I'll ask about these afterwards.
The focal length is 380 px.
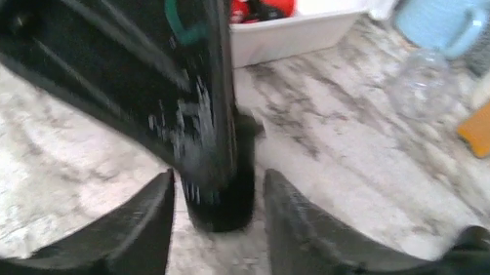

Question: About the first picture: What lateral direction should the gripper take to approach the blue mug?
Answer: Right.

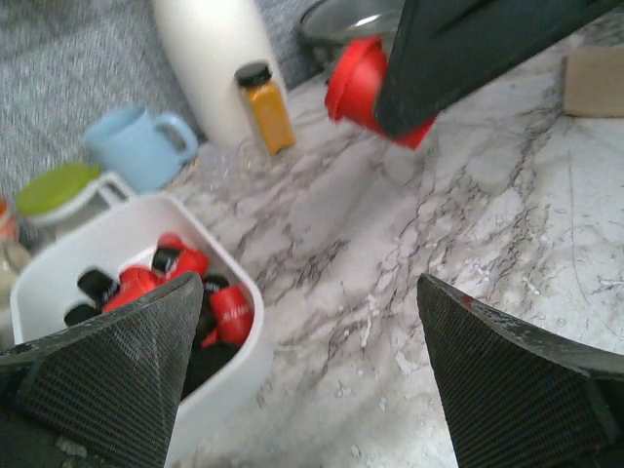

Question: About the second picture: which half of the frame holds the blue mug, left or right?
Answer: Left.

